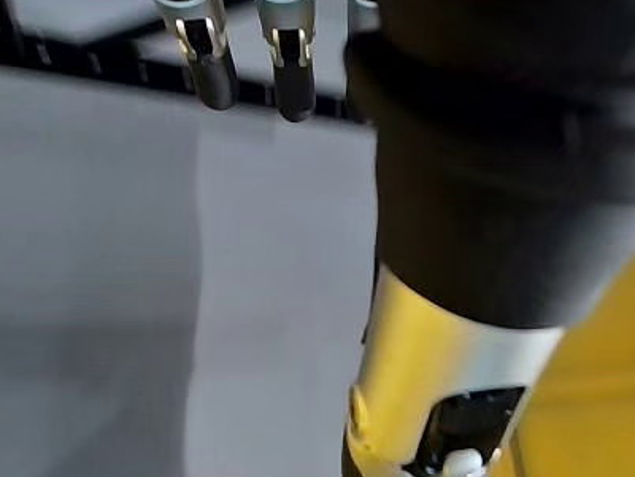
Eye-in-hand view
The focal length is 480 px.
measured depth of the spot at pixel (x=391, y=250): 8 cm
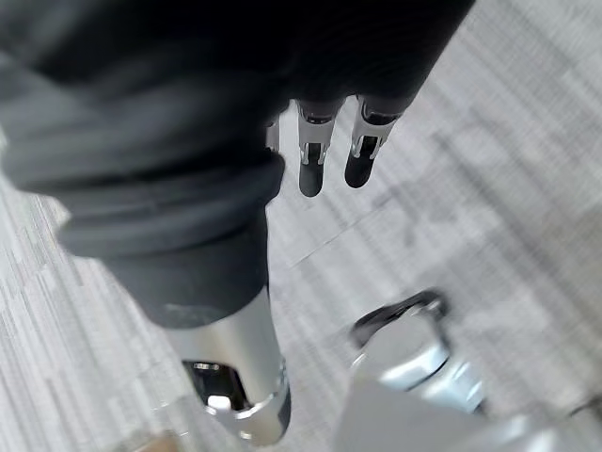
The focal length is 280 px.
measured depth of the spot at pixel (x=443, y=128): 53 cm
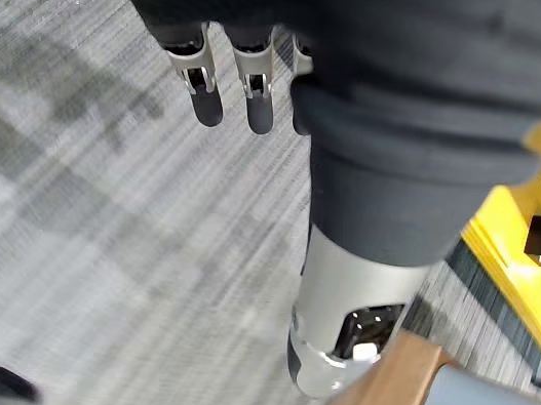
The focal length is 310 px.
measured depth of the spot at pixel (x=230, y=112): 60 cm
